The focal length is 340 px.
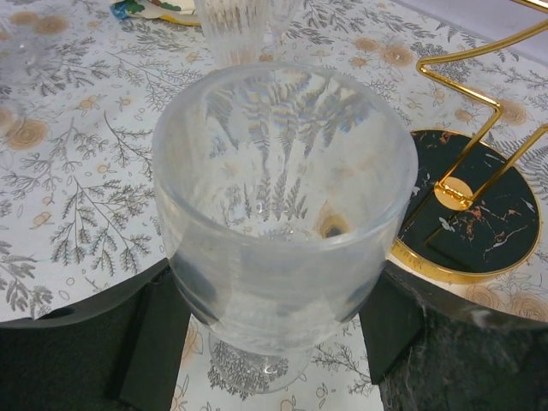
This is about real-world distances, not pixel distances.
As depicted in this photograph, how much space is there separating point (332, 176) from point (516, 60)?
1.521 feet

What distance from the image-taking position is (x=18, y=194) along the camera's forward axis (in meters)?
0.30

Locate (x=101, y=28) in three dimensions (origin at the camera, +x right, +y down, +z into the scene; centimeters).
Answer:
(-22.4, -23.1, 42.3)

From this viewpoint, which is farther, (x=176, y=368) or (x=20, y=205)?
(x=20, y=205)

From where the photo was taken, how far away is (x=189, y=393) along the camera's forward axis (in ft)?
0.77

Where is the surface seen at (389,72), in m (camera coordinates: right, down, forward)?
(0.137, -0.167, 0.406)

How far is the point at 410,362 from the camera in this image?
8.7 cm

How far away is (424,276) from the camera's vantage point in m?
0.28

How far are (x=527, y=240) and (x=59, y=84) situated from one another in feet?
1.62

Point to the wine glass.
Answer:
[282, 197]

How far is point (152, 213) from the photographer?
299 millimetres

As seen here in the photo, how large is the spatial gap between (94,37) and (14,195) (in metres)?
0.23

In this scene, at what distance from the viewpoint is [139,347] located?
3.42 inches

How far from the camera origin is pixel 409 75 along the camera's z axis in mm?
405

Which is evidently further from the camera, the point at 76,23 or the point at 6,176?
the point at 76,23

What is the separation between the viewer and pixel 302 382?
24.0 centimetres

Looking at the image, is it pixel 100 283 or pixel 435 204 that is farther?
pixel 435 204

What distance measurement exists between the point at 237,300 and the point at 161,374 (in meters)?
0.05
